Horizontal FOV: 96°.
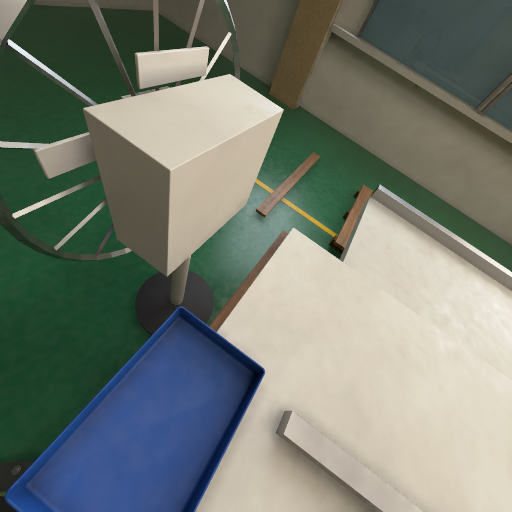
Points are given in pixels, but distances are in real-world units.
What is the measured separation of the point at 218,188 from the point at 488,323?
126.7 centimetres

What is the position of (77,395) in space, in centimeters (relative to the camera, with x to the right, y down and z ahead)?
(-79.6, 62.2, 103.1)

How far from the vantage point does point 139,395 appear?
18.61 inches

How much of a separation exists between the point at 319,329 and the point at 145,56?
2.530 ft

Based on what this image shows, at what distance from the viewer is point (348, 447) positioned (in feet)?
1.799

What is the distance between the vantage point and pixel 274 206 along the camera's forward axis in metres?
2.101

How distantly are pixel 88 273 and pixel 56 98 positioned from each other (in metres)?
1.784

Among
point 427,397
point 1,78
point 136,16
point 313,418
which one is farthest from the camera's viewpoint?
point 136,16

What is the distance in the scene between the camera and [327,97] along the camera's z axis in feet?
11.158

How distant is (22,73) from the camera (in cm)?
202.8

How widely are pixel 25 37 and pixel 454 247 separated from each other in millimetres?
4139

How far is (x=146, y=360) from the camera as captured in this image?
0.509m

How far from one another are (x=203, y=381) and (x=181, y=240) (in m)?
0.331

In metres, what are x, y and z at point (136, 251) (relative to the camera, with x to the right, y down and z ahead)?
(-0.328, -0.012, 0.635)

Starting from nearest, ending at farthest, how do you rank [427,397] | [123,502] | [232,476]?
1. [123,502]
2. [232,476]
3. [427,397]

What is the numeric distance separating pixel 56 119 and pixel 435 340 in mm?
2852

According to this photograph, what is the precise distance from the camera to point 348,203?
101.78 inches

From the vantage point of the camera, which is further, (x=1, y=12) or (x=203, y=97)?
(x=203, y=97)

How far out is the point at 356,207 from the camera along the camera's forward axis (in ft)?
7.746

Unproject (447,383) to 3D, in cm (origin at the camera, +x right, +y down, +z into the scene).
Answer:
(61.2, 40.7, 73.8)

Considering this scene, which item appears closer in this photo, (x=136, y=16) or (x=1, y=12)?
(x=1, y=12)

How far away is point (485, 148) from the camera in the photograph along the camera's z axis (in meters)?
2.906

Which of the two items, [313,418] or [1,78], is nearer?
[313,418]
